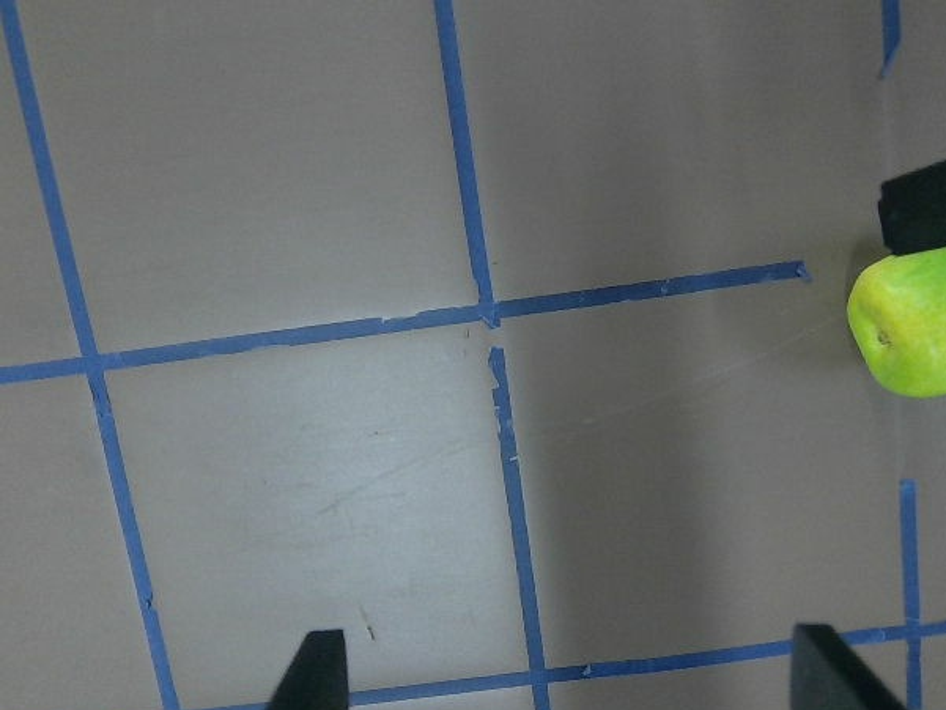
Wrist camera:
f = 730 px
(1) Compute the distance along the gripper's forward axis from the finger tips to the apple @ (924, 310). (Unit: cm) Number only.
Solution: 22.0
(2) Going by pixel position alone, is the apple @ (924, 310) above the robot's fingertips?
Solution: yes
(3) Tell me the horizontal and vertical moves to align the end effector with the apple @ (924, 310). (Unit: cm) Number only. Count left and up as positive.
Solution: -19.7, +6.9
